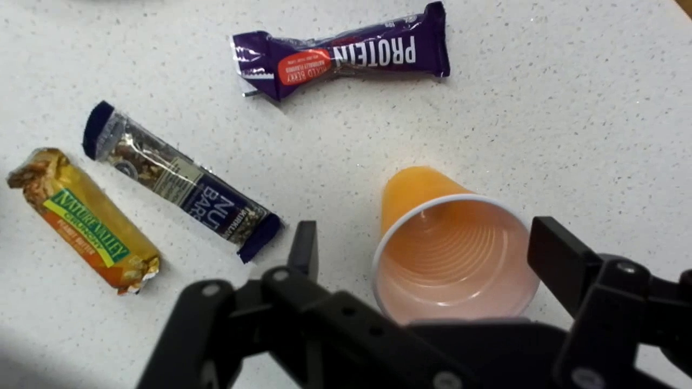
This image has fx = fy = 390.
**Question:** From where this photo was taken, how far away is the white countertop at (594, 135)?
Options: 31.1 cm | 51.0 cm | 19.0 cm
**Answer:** 31.1 cm

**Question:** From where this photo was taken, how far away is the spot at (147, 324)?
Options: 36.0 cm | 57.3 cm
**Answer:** 36.0 cm

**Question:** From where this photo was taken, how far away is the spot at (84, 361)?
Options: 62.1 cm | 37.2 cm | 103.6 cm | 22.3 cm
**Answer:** 37.2 cm

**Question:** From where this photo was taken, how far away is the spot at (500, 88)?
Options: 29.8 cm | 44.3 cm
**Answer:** 29.8 cm

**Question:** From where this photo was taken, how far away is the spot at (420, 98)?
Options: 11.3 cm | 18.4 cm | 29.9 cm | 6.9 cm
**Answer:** 29.9 cm

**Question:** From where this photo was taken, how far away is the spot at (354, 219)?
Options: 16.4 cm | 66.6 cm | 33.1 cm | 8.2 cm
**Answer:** 33.1 cm

